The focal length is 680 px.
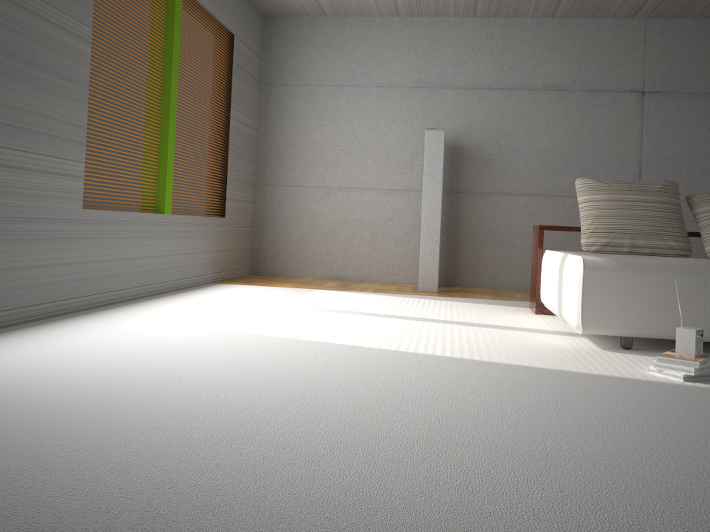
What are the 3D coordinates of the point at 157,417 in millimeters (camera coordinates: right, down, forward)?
(-622, 476, 2192)

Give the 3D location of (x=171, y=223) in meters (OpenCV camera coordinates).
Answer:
(-1.56, -0.37, 5.79)

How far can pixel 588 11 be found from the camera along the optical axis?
288 inches

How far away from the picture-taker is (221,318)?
4431 mm

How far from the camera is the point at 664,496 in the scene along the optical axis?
172cm

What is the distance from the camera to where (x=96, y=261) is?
4.61 metres

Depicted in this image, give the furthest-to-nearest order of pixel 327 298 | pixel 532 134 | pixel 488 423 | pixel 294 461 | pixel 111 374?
pixel 532 134 → pixel 327 298 → pixel 111 374 → pixel 488 423 → pixel 294 461

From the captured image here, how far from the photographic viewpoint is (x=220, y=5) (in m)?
6.56

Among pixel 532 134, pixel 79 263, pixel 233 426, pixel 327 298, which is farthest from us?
pixel 532 134

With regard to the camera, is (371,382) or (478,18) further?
(478,18)

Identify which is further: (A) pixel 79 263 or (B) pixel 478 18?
(B) pixel 478 18

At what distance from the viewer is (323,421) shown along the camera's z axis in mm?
2230

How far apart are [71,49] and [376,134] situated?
434 cm

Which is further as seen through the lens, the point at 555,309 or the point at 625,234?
the point at 625,234

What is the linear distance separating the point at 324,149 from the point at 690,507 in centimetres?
679

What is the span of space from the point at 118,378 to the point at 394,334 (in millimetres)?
1813

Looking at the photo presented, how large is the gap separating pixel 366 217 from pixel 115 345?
494 cm

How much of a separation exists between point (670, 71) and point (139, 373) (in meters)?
6.94

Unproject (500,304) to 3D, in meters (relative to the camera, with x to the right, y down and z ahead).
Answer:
(1.31, 0.34, 6.14)

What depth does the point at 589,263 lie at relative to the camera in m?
3.87

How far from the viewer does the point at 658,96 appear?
749cm

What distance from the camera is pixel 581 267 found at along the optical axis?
12.7 feet

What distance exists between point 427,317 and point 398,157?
338 cm
